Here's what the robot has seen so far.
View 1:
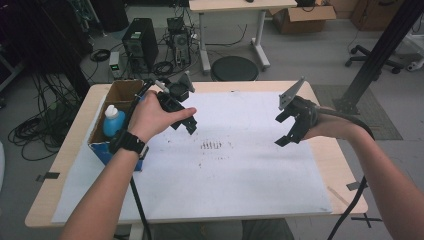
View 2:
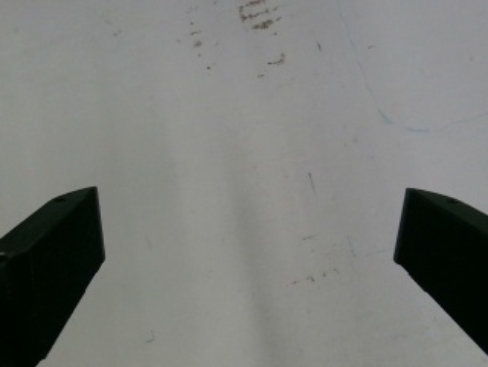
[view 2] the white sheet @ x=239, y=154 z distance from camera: 247 mm
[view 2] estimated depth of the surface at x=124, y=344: 223 mm
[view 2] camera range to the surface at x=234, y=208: 240 mm
